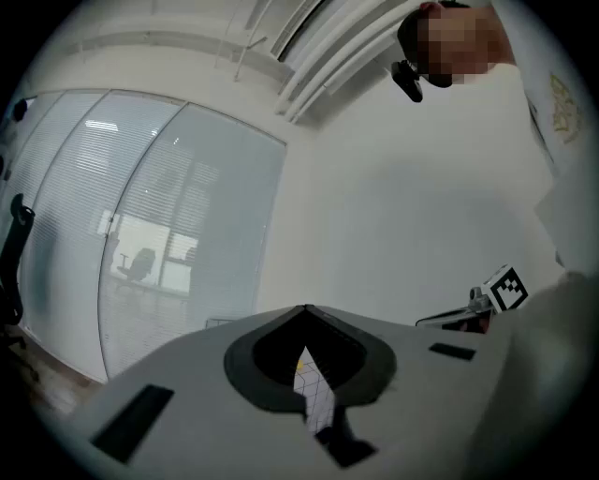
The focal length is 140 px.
Say the depth of the point at column 316, row 290. Reply in plain English.
Answer: Roughly 86.1 centimeters.
How distant is the point at column 272, row 243 from the point at column 182, row 223? Reply in plain English.
Answer: Straight line: 63.8 centimeters.
Quick one: depth of the point at column 210, row 119? Reply in plain English.
Answer: Close to 88.9 centimeters.
Estimate depth: the point at column 182, row 223. Reply in plain English.
Answer: The camera is 74.8 centimeters from the point at column 182, row 223.
I'm trying to tell which is farther from the camera, the point at column 426, row 274 or the point at column 357, row 259. Reply in plain English.
Answer: The point at column 357, row 259 is more distant.
